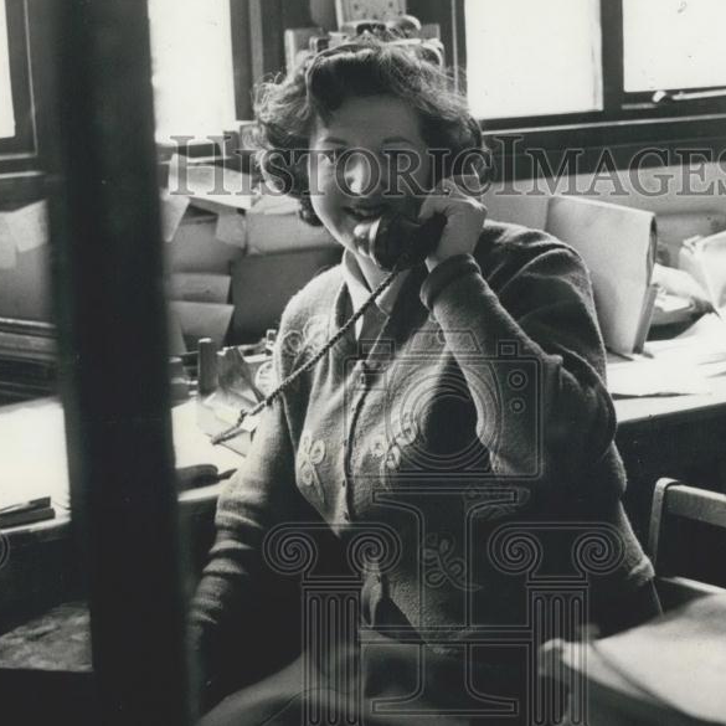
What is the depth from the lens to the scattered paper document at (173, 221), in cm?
242.3
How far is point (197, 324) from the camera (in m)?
2.45
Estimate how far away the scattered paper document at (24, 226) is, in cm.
231.2
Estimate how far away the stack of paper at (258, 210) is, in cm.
250.2
